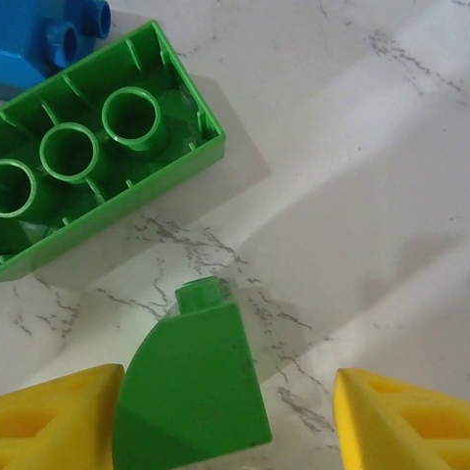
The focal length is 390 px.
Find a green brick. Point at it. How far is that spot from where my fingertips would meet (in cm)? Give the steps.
Where the fingertips would meet: pixel (231, 386), depth ≈ 9.3 cm
Green brick: pixel (195, 392), depth ≈ 7.4 cm
Ahead = object depth − fingertip depth = 7.4 − 9.3 = -1.9 cm
Right of the fingertips ≈ -0.7 cm
Down from the fingertips ≈ -0.7 cm
Distance = √(ahead² + right² + down²) = √((-1.9)² + (-0.7)² + (-0.7)²) = 2.1 cm
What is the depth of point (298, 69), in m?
0.110
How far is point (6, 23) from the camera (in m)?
0.076
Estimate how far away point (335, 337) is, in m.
0.107
